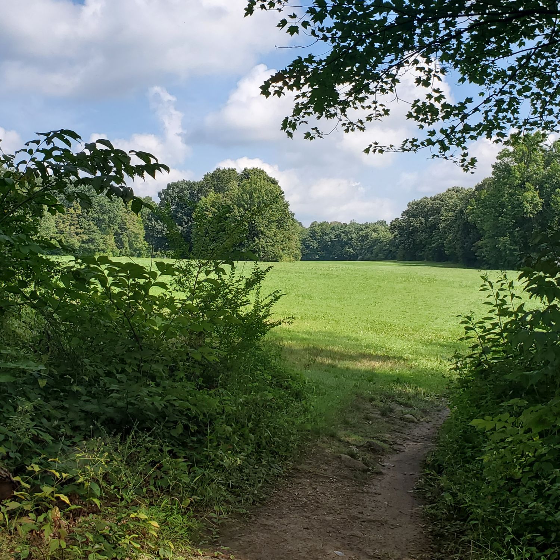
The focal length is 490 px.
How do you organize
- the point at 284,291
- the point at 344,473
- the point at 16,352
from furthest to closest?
1. the point at 284,291
2. the point at 344,473
3. the point at 16,352

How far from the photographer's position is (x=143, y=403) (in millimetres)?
4352

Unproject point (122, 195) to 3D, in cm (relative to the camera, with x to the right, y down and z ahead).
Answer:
(-105, -56, 326)

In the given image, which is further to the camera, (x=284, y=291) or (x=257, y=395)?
(x=284, y=291)

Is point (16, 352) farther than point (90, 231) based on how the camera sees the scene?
No

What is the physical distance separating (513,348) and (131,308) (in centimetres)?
371

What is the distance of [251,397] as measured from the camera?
593cm

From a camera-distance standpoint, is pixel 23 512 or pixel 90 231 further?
pixel 90 231

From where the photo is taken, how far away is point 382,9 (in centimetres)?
532

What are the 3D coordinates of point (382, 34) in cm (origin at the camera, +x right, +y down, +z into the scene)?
(113, -272, 545)

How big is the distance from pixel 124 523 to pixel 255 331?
3600mm

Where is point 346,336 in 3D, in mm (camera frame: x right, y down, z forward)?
(2248, 1906, 16703)

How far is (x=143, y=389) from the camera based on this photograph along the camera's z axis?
4.22 metres

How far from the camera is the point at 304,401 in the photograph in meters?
7.50

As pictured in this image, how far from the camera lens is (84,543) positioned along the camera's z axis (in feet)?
9.85

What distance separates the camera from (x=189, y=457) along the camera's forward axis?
4586 millimetres

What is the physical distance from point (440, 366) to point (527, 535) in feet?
32.6

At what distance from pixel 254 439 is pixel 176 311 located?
1703mm

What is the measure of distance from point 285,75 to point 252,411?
441 centimetres

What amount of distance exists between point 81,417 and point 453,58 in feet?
20.2

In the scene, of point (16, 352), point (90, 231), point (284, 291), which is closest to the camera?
point (16, 352)

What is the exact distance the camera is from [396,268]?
5588 centimetres

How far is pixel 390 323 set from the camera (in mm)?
21297
